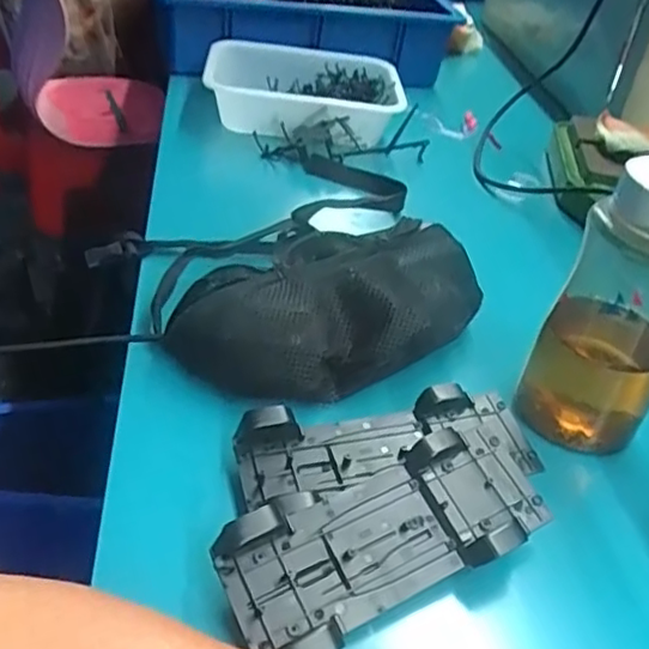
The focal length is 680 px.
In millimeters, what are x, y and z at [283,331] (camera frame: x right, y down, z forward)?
(-29, 5, 486)

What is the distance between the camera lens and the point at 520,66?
139.5 centimetres

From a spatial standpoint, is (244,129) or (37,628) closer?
(37,628)

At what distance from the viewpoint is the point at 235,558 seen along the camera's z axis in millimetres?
361

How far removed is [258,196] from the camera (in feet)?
2.726

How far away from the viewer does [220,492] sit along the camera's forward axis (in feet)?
1.400

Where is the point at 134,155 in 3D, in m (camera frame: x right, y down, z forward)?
(-0.376, -0.336, 1.350)

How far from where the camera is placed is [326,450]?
447 millimetres

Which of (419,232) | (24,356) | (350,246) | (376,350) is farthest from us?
(24,356)

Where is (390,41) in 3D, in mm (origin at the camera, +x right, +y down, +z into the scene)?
(97, -415, 997)

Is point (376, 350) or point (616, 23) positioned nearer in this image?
point (376, 350)

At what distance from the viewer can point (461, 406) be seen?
19.08 inches

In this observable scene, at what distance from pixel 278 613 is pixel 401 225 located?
347 mm

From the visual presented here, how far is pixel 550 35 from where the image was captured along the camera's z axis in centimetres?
122.9

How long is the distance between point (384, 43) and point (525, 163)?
0.275 m

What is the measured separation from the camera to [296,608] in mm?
357

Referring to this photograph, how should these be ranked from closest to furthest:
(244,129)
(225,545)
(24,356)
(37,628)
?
(37,628) → (225,545) → (244,129) → (24,356)

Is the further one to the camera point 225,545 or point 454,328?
point 454,328

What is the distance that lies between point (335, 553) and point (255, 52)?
67.3 centimetres

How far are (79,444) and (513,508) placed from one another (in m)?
0.807

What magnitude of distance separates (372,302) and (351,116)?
414 mm

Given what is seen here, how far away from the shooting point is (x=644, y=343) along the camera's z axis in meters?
0.451

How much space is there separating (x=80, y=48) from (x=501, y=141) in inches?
48.78
